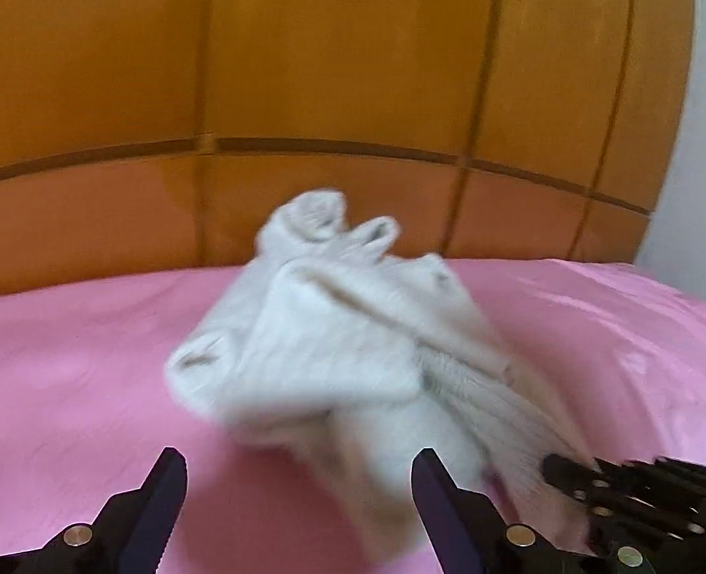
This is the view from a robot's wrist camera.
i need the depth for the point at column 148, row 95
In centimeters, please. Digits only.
31.3
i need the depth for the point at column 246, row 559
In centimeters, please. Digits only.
15.2
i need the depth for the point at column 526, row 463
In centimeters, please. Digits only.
19.9
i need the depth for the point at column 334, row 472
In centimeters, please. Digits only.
19.2
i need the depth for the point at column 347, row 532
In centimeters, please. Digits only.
17.5
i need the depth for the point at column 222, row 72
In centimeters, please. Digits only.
33.3
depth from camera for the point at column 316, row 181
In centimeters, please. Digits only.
43.5
